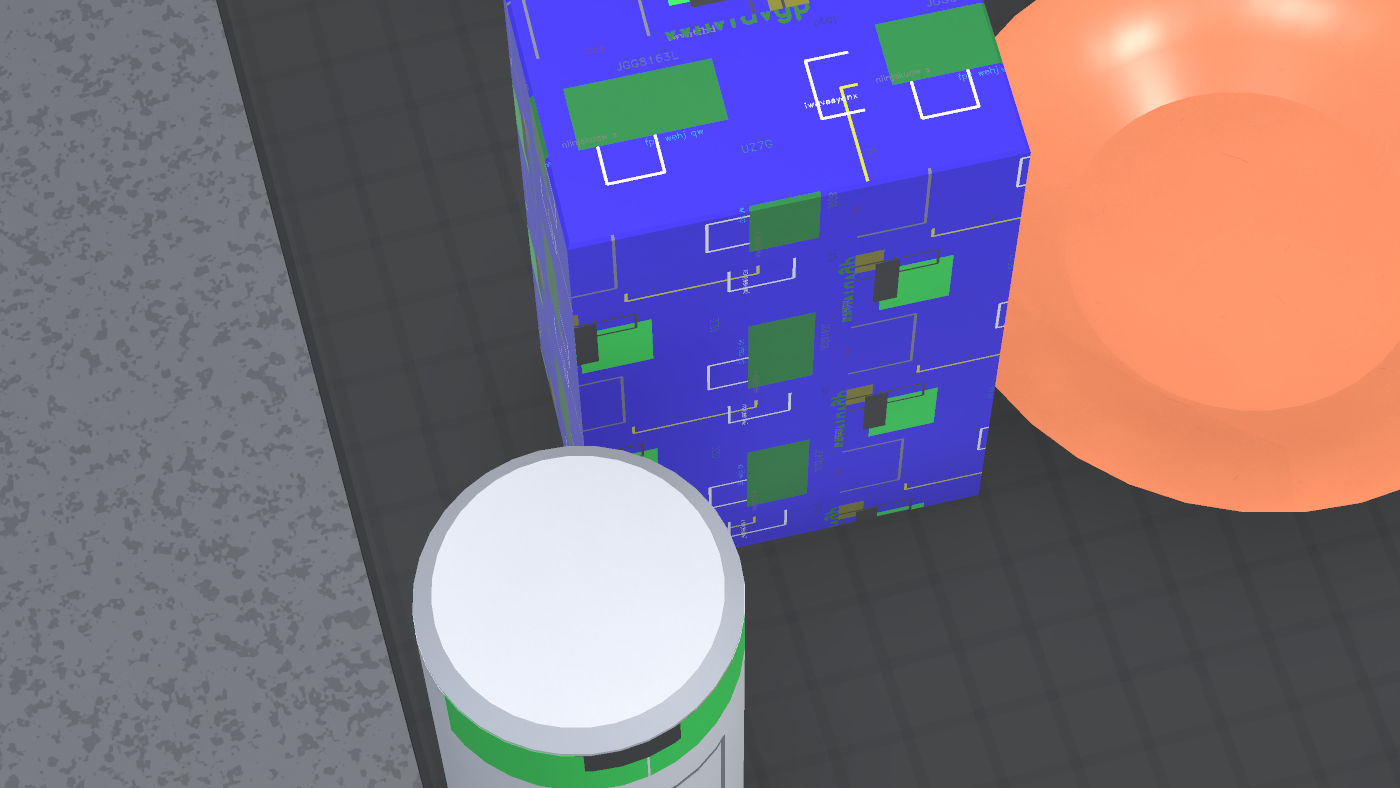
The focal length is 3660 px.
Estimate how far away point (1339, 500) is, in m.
0.84
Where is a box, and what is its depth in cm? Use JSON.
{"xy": [772, 243], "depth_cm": 72.0}
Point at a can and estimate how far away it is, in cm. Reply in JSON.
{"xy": [583, 628], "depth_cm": 71.7}
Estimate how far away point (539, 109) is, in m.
0.71
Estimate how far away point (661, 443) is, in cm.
79.3
